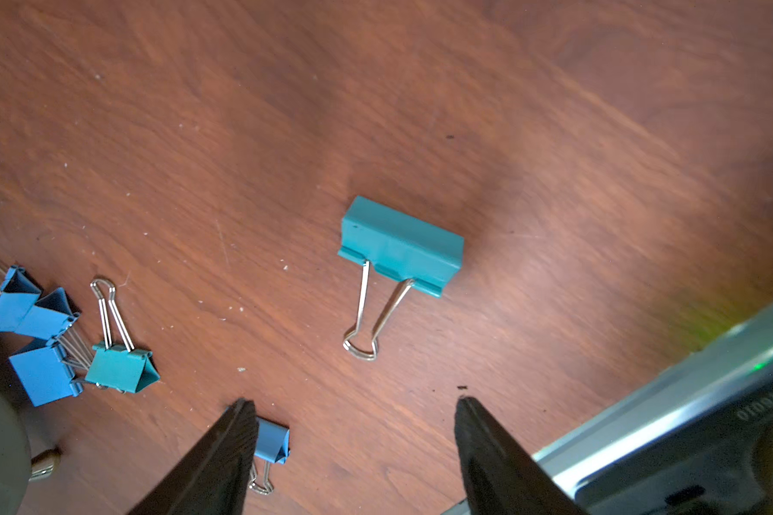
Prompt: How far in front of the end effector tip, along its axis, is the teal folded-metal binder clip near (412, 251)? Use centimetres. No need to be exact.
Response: That'd be 4 cm.

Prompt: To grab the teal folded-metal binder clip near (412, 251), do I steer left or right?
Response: The teal folded-metal binder clip near (412, 251)? right.

